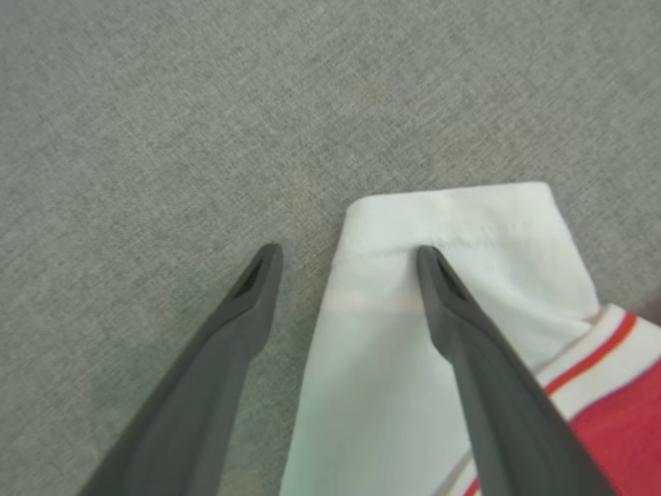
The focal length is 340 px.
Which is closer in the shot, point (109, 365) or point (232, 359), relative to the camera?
point (232, 359)

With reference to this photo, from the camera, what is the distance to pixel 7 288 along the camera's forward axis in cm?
10.9

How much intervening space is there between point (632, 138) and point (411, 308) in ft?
0.317

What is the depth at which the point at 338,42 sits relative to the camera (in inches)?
4.27

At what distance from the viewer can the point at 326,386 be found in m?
0.108

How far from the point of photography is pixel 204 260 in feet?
0.354

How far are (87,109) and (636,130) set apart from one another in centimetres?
18.7

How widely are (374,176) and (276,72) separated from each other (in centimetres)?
4.7

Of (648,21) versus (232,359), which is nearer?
(232,359)

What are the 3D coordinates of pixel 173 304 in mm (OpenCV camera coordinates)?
(-50, 18, 108)

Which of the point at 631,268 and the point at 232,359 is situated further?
the point at 631,268

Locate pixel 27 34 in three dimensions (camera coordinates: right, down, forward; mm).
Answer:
(-108, -76, 112)

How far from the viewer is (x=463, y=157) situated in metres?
0.107

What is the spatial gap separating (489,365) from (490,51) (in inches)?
3.99

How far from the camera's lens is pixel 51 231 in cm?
10.9

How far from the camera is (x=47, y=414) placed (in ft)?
0.358

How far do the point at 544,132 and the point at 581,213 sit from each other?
0.030m

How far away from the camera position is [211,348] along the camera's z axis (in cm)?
7.0

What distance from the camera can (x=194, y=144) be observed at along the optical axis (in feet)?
0.356

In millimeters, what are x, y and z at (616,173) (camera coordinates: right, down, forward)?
(97, -25, 108)

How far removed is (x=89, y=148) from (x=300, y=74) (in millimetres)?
74
